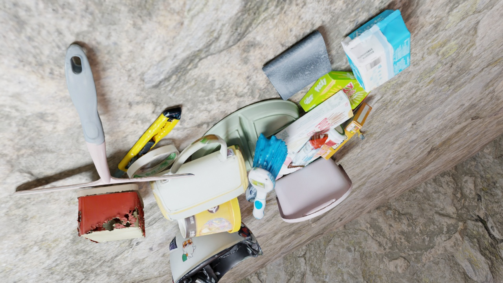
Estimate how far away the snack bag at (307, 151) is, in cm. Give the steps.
Opposite edges: (287, 167), (327, 134)
Physical size parallel to the image plane ~ 10.3 cm
Apparent size = sqrt((327 - 287)**2 + (167 - 134)**2) = 52 px
Focal length ~ 360 px
Depth = focal length * physical size / apparent size = 360 * 10.3 / 52 = 71.3 cm
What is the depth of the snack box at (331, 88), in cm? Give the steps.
Opposite edges: (303, 97), (368, 93)
Physical size parallel to the image plane ~ 12.5 cm
Apparent size = sqrt((368 - 303)**2 + (97 - 93)**2) = 65 px
Depth = focal length * physical size / apparent size = 360 * 12.5 / 65 = 69.2 cm
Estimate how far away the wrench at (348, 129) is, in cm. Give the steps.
Opposite edges: (366, 103), (315, 158)
Physical size parallel to the image plane ~ 17.3 cm
Apparent size = sqrt((366 - 315)**2 + (158 - 103)**2) = 75 px
Depth = focal length * physical size / apparent size = 360 * 17.3 / 75 = 83.0 cm
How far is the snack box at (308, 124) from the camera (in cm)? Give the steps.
Opposite edges: (286, 145), (349, 101)
Physical size parallel to the image plane ~ 14.8 cm
Apparent size = sqrt((349 - 286)**2 + (145 - 101)**2) = 77 px
Depth = focal length * physical size / apparent size = 360 * 14.8 / 77 = 69.2 cm
